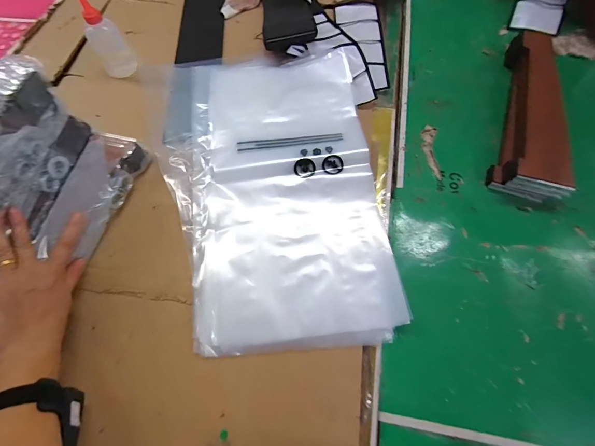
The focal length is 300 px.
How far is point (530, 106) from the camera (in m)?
0.48
